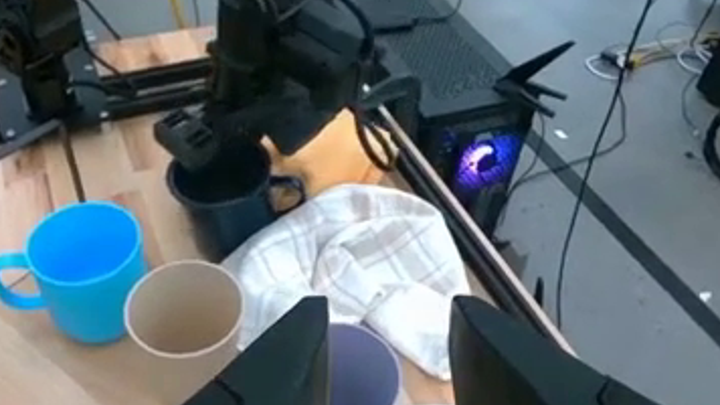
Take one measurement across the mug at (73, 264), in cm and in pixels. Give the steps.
Physical size: about 9.7 cm
Edge pixels: (49, 312), (105, 203)
Size in pixels = sqrt((105 - 49)^2 + (312 - 203)^2) = 123 px
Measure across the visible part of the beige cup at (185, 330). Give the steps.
Physical size: about 7.9 cm
Edge pixels: (140, 348), (242, 308)
Size in pixels = sqrt((242 - 140)^2 + (348 - 308)^2) = 110 px
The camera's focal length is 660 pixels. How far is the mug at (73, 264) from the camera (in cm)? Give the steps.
Distance from the camera = focal length * physical size / size in pixels = 660 * 9.7 / 123 = 52.0 cm
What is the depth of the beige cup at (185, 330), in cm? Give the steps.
Distance from the camera = focal length * physical size / size in pixels = 660 * 7.9 / 110 = 47.4 cm
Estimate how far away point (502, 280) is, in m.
0.677
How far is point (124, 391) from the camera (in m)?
0.528
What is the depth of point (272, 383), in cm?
7.4
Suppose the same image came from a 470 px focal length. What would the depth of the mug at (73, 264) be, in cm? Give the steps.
Distance from the camera = focal length * physical size / size in pixels = 470 * 9.7 / 123 = 37.1 cm
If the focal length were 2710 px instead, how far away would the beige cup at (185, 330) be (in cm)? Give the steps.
Distance from the camera = focal length * physical size / size in pixels = 2710 * 7.9 / 110 = 194.6 cm
